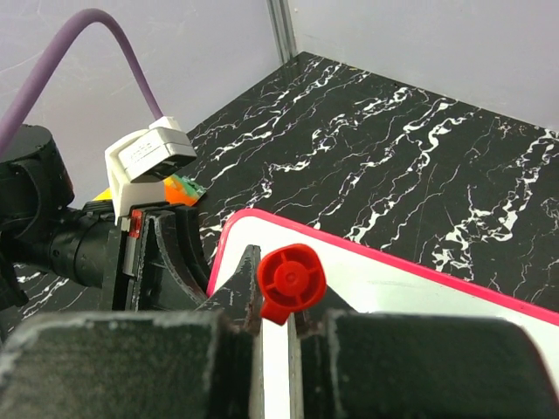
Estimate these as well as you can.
Along the camera's viewing axis, the spot at pixel column 275, row 63 is 76.2 cm out.
Ranking the spot at pixel column 242, row 278 and the spot at pixel column 9, row 226 by depth, the farther comes out as the spot at pixel column 9, row 226.
In this photo, of the spot at pixel column 127, row 192 and the spot at pixel column 361, row 159, the more distant one is the spot at pixel column 361, row 159.
Of the spot at pixel column 30, row 257 and the spot at pixel column 259, row 73, the lower depth value goes to the spot at pixel column 30, row 257.
The estimated distance from the spot at pixel column 361, row 159 to the spot at pixel column 259, row 73 is 35.9 cm.
